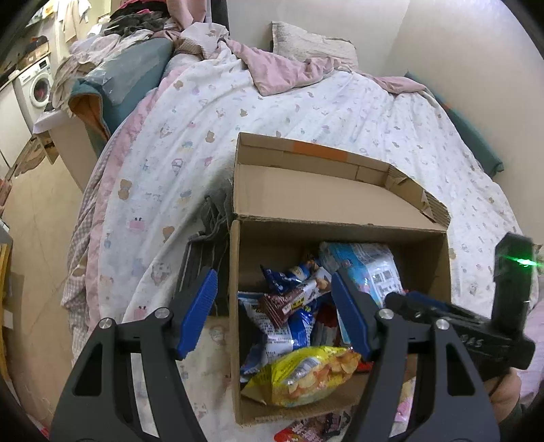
Operator: How long would a straight line from the crowded box at (340, 190) to point (237, 71) be? I need it in inches.
Robot: roughly 20.4 inches
Operator: How long would a straight line from point (331, 48) to the bed at (306, 112) be? I need it in inches.
Robot: roughly 40.2 inches
Operator: How long would a straight line from point (182, 48) to point (186, 250) be? I need it in inches.
Robot: roughly 24.0 inches
Operator: How long would a straight line from point (280, 171) to point (103, 129) be? I need it in inches.
Robot: roughly 11.8 inches
Operator: please estimate depth for the crowded box at (340, 190)
I need it in inches.
Robot: roughly 10.6 inches
